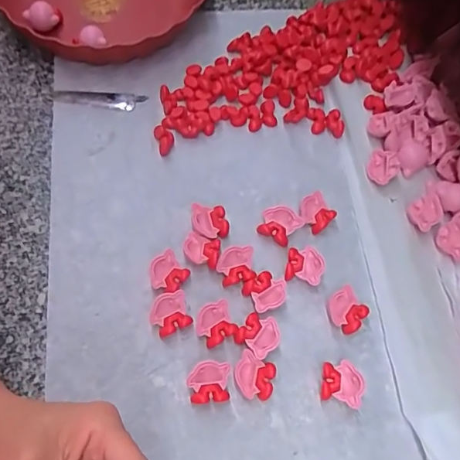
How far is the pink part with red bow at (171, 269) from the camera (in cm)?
41.0
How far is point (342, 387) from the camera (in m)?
0.376
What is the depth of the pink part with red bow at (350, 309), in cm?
40.7
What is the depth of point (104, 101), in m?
0.493
